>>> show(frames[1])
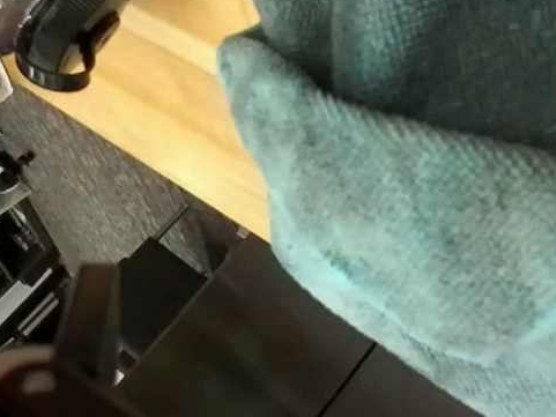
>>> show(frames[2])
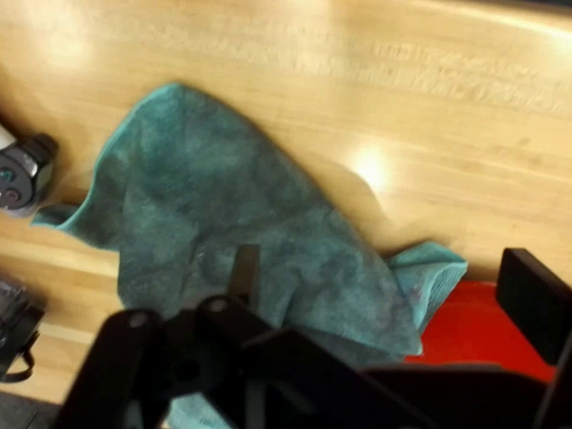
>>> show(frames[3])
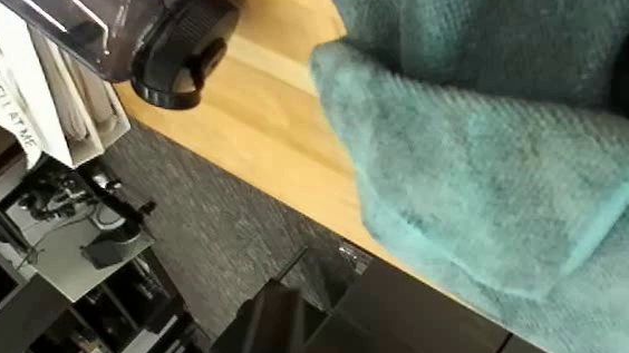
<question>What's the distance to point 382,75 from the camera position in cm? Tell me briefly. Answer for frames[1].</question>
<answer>20 cm.</answer>
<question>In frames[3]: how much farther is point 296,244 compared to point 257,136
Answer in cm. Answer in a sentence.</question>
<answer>Depth difference is 317 cm.</answer>
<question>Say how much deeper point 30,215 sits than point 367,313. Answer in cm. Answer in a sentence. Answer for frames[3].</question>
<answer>That's about 238 cm.</answer>
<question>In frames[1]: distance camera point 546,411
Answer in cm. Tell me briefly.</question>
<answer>About 22 cm.</answer>
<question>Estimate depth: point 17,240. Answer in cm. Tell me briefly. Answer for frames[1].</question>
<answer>Somewhere near 560 cm.</answer>
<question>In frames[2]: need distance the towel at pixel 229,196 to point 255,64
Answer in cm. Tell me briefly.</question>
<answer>9 cm</answer>
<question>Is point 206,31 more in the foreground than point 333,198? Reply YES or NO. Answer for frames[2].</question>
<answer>YES</answer>
